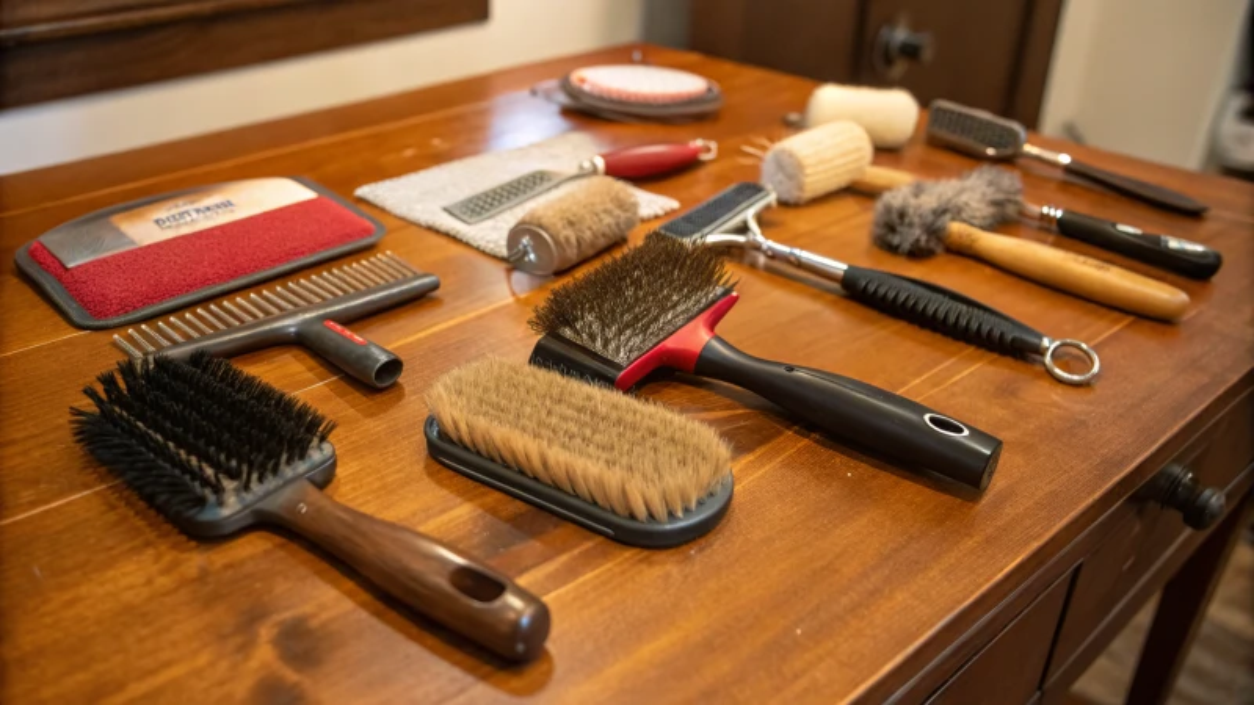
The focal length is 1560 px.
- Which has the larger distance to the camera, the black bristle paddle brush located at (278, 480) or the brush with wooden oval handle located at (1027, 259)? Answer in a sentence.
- In this photo, of the black bristle paddle brush located at (278, 480) and the brush with wooden oval handle located at (1027, 259), the more distant one is the brush with wooden oval handle.
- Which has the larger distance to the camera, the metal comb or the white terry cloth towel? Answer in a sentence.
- In this photo, of the metal comb and the white terry cloth towel, the more distant one is the white terry cloth towel.
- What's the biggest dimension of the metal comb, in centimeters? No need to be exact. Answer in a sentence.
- Lengthwise, the metal comb comes in at around 16 cm.
